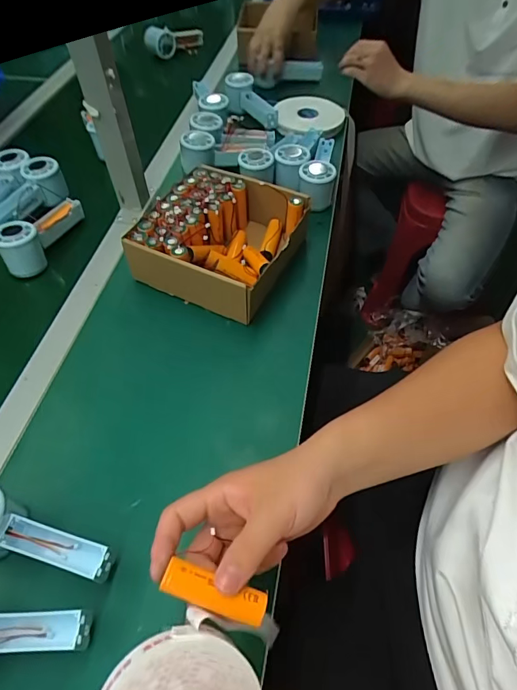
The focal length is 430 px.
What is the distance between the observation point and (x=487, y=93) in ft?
2.703

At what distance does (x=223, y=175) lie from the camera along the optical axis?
616 mm

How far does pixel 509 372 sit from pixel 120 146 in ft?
1.844

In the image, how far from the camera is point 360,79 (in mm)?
880

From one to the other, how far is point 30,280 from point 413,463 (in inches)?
21.94

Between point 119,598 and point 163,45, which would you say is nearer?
point 119,598

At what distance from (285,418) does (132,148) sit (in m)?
0.448

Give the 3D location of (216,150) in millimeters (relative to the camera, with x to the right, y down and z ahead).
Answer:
(-71, -326, 721)

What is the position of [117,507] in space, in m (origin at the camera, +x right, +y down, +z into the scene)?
(-0.139, 0.160, 0.424)

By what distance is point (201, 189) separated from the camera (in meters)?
0.598

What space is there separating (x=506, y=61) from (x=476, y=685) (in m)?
1.125

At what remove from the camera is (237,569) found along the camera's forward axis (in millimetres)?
287

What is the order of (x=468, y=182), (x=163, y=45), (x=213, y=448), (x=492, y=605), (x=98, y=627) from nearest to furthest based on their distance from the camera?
(x=492, y=605)
(x=98, y=627)
(x=213, y=448)
(x=163, y=45)
(x=468, y=182)

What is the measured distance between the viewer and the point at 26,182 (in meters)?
0.670

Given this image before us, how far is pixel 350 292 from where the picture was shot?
61.76 inches

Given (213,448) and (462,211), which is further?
(462,211)

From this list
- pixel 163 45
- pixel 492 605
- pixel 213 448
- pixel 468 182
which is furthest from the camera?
pixel 468 182

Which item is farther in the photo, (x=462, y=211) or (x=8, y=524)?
(x=462, y=211)

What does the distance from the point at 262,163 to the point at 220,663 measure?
2.071 ft

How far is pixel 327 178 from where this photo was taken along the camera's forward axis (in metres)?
0.655

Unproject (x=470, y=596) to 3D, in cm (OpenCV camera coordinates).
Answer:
(16.8, 20.0, 34.1)

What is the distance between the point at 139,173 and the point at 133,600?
22.36 inches

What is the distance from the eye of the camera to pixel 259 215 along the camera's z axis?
651 millimetres
